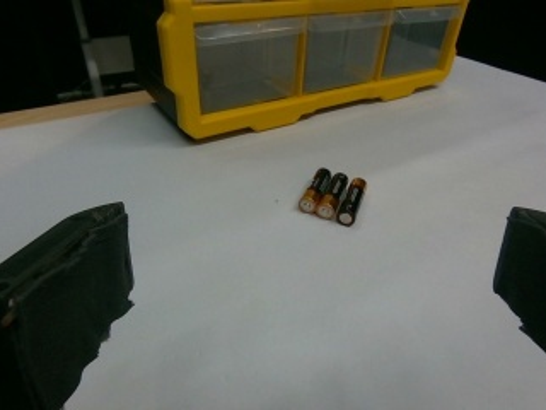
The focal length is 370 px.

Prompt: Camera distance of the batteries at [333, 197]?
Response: Approx. 282 mm.

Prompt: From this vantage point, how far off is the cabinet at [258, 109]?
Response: Approx. 377 mm.

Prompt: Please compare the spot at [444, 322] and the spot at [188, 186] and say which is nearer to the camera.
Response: The spot at [444, 322].

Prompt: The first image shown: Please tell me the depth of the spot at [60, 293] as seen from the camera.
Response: Approx. 66 mm.

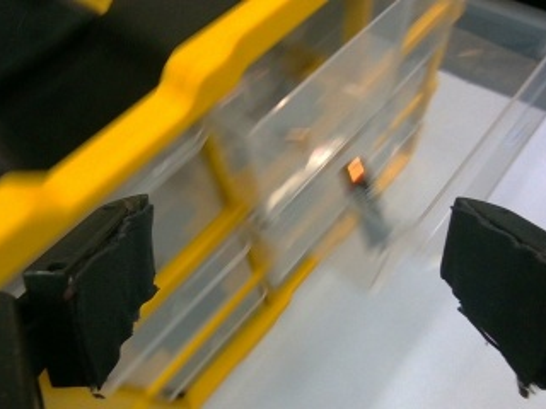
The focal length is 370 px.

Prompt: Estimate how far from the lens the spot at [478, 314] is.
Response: Approx. 88 mm.

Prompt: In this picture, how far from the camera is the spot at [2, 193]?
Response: Approx. 106 mm.

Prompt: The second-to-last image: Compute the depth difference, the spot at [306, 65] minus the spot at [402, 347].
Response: Approx. 192 mm.

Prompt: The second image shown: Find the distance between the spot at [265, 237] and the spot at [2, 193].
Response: Approx. 142 mm.

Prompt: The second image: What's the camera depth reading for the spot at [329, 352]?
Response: Approx. 369 mm.

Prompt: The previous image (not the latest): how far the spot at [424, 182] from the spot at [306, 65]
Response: Approx. 173 mm.

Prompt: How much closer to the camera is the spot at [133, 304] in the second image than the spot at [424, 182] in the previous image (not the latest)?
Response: 245 mm.

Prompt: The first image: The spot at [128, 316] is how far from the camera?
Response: Approx. 207 mm.

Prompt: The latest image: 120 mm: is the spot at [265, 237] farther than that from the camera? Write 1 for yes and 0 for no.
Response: 1

